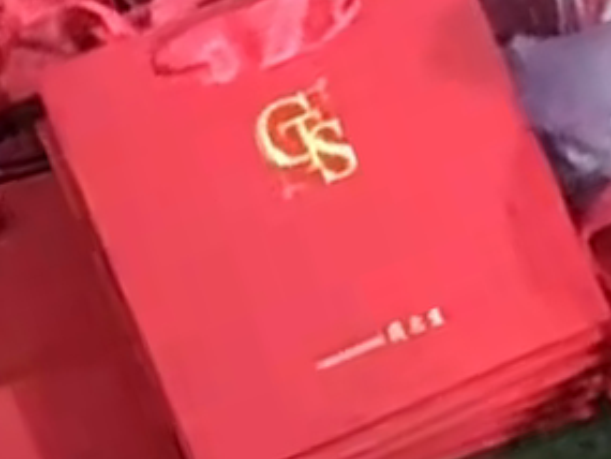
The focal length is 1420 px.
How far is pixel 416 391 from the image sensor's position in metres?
0.46

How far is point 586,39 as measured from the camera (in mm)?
482

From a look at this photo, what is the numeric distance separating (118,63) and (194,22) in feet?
0.09

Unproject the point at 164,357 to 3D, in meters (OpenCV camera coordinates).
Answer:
(-0.043, 0.039, 0.438)

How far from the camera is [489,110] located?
1.523 ft

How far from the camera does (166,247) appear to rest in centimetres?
44.2

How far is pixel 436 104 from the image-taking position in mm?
461

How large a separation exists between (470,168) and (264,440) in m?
0.11

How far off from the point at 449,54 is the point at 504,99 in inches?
0.89

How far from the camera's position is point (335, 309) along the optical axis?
1.491ft

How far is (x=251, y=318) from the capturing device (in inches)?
17.61

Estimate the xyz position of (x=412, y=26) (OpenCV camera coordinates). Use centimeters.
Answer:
(3.3, -6.3, 45.9)

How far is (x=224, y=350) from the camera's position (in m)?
0.44

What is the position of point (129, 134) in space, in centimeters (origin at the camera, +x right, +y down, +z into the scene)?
(-5.4, -3.0, 44.1)

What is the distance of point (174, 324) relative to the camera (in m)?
0.44

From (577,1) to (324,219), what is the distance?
12.1 cm
